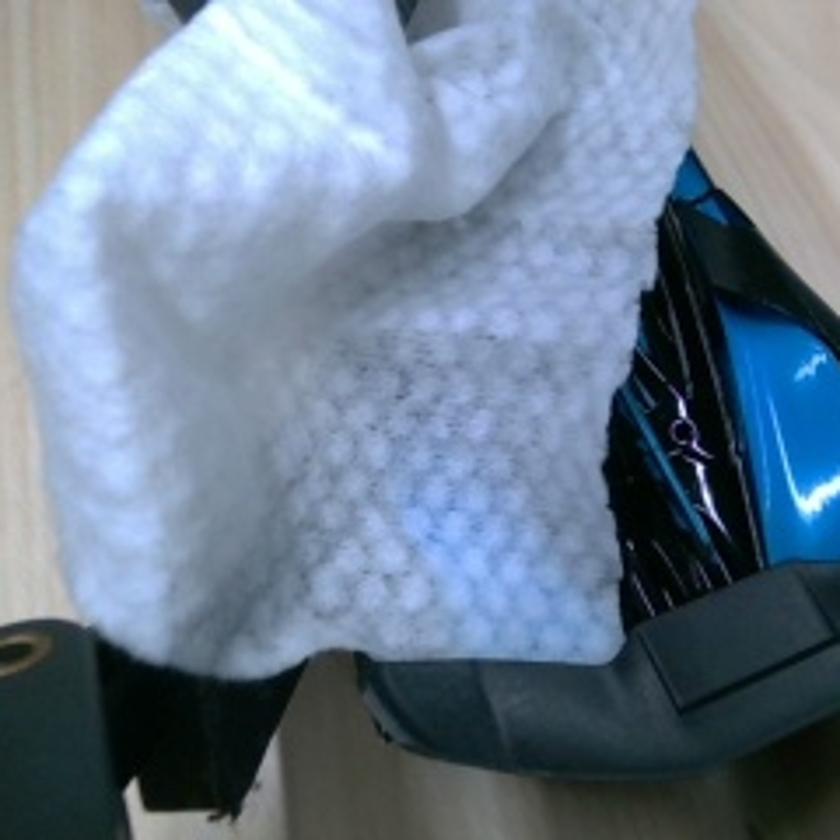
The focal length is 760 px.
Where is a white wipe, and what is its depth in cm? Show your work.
Position in the image: (337, 246)
Opposite edges: (22, 337), (631, 337)
Span in pixels = 631 - 22 = 609 px
True span ≈ 4.9 cm
Distance from the camera = focal length * true span / span in pixels = 760 * 4.9 / 609 = 6.1 cm
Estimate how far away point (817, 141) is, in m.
0.142
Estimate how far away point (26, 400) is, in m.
0.113
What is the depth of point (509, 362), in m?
0.067
